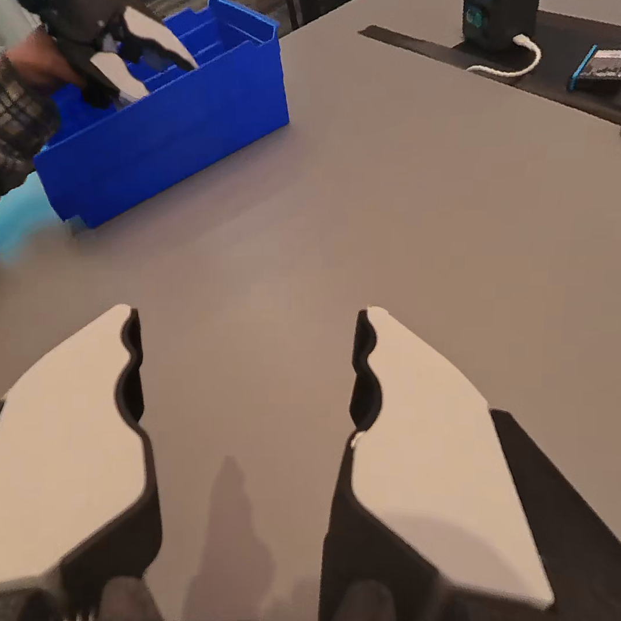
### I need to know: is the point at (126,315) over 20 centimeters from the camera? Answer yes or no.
no

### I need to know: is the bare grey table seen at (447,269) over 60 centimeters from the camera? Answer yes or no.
no

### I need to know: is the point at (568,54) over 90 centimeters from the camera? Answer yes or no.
no

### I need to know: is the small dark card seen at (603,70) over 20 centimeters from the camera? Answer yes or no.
yes

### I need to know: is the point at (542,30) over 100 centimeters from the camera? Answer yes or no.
no

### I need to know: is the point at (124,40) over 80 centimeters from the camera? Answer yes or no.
no

